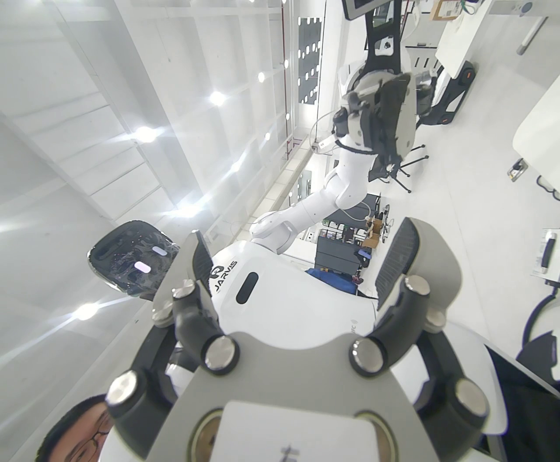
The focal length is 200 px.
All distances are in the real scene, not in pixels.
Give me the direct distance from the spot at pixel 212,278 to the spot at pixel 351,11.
Roughly 45.2 centimetres.

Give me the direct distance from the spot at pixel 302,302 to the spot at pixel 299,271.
Roughly 7.7 centimetres.

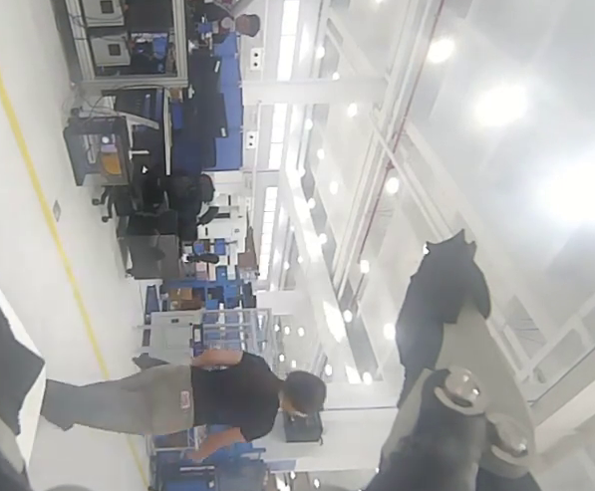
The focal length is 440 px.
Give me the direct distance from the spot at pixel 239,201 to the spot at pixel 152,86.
Roughly 214.4 centimetres.

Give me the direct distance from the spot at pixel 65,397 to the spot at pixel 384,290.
Roughly 565.9 centimetres.

